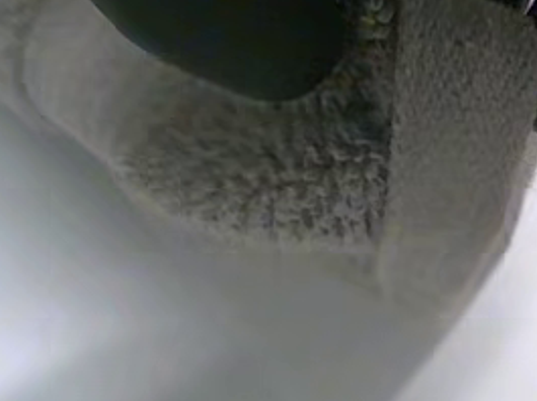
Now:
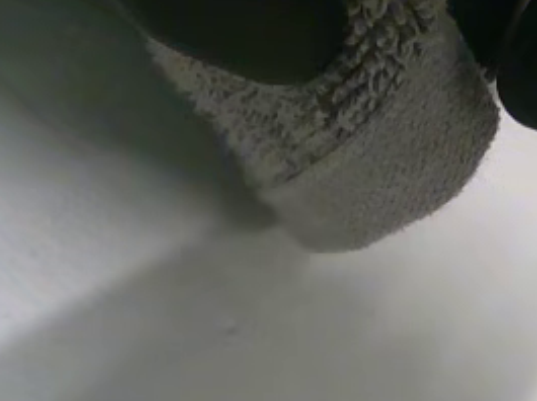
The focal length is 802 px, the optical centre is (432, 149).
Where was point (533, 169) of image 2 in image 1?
out of view
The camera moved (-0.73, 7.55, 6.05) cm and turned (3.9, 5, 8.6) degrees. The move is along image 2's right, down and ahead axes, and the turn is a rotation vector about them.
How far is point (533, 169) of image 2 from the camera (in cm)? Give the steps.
Match in image 1: out of view, so can't triangulate
Estimated depth ≈ 31.8 cm
